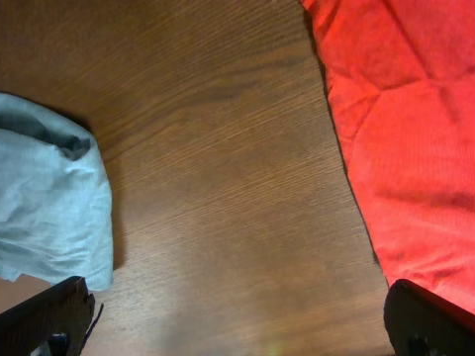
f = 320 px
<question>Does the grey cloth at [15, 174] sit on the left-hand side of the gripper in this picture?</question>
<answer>Yes</answer>
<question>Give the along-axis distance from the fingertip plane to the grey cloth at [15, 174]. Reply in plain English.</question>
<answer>The grey cloth at [15, 174]: 7.3 in.</answer>
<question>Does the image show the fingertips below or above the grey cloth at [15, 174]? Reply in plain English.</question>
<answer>The fingertips appear below the grey cloth at [15, 174] in the image.</answer>
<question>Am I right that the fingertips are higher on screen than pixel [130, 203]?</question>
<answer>No.</answer>
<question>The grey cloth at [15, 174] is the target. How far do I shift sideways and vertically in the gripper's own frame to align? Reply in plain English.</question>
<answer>Shift 7.8 in left and 1.7 in down.</answer>
